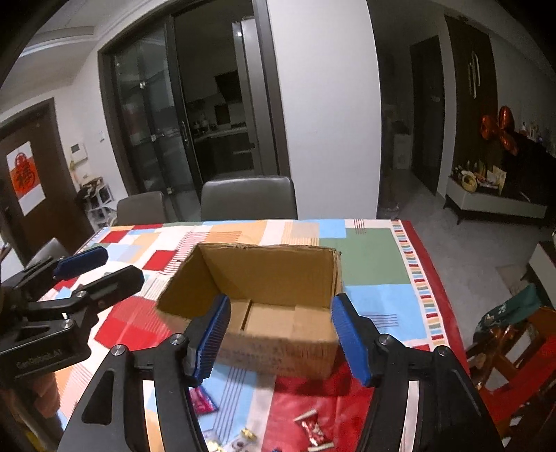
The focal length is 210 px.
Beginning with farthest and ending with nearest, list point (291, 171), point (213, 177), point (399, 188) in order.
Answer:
1. point (213, 177)
2. point (399, 188)
3. point (291, 171)

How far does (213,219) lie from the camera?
783 millimetres

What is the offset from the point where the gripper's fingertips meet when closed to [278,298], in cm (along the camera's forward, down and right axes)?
(25.5, 7.3, -0.6)

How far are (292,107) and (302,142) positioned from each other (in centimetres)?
23.5

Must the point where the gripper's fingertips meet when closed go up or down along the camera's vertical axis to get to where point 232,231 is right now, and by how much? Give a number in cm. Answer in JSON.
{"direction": "up", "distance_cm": 6.0}

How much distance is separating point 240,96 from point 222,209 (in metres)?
3.248

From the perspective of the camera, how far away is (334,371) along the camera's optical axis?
0.933ft

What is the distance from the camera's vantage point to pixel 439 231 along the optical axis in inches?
63.77

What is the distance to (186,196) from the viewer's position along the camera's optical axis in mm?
1748

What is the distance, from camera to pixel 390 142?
2788 millimetres

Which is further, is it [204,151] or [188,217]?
[204,151]

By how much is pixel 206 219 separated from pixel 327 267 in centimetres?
60.4

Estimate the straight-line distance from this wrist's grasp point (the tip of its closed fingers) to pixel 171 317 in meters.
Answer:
0.176

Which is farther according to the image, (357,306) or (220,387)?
(357,306)

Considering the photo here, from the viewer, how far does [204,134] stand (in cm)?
321.3

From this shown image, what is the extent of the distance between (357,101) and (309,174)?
57.6cm

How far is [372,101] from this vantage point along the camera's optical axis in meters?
0.981

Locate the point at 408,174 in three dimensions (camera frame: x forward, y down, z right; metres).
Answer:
(2.800, -1.005, 1.984)

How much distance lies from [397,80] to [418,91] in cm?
45.4

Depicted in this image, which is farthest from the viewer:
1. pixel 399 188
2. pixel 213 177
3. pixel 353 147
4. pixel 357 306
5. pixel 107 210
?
pixel 213 177

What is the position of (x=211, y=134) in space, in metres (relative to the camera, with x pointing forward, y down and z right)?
(3.113, -1.736, -1.146)

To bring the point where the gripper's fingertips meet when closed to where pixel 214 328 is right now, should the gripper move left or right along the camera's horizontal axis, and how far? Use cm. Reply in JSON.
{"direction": "left", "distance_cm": 3.0}

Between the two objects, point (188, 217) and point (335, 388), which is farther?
point (188, 217)

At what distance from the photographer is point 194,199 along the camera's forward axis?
1.766m

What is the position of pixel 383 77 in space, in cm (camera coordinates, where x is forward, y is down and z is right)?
(239.0, -257.8, 162.8)

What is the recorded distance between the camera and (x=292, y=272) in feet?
1.107

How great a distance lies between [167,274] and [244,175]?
2.971 m
